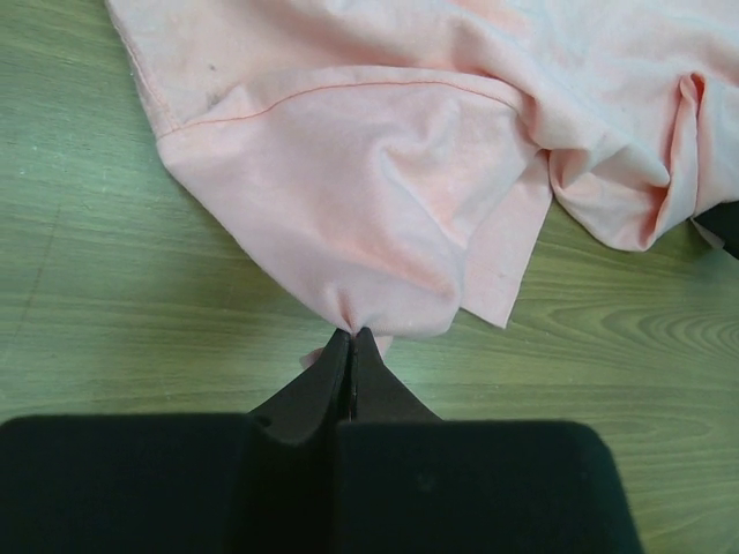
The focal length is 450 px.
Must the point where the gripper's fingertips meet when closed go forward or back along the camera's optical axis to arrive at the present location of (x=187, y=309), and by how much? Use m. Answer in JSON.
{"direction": "forward", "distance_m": 0.050}

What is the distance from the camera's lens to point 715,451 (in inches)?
14.10

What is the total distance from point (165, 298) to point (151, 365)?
3.0cm

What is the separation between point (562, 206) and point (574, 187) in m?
0.01

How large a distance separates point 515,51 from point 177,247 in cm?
17.2

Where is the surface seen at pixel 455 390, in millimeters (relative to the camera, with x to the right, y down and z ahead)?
(47, 62, 258)

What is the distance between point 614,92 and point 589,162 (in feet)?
0.25

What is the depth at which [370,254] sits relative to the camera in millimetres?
157

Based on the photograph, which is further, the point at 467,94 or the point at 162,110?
the point at 467,94

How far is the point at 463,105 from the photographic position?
20.4cm

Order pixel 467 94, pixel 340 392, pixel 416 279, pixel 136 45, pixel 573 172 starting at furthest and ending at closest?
pixel 573 172
pixel 467 94
pixel 136 45
pixel 416 279
pixel 340 392

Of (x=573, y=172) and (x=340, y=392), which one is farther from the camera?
(x=573, y=172)

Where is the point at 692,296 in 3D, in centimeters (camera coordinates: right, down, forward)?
(23.7, 1.0, 33.2)

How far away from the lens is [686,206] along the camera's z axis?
0.30 meters

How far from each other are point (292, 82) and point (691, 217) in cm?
28.7

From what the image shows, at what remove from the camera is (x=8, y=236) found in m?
0.17

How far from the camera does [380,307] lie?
0.495 feet

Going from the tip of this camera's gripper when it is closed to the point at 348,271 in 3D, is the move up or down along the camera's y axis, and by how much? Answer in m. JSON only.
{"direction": "up", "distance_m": 0.022}

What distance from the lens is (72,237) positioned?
0.18m

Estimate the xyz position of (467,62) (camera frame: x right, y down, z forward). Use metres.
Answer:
(0.043, -0.100, 0.204)

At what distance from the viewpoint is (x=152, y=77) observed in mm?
181

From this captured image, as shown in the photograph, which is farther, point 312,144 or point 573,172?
point 573,172

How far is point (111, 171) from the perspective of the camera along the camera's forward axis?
0.604 ft

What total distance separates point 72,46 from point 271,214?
103 mm

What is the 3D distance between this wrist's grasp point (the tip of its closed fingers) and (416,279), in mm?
29

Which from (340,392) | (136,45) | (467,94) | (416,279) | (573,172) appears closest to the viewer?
(340,392)

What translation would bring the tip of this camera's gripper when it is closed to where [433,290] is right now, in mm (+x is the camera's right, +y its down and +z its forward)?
(27, -16, 5)
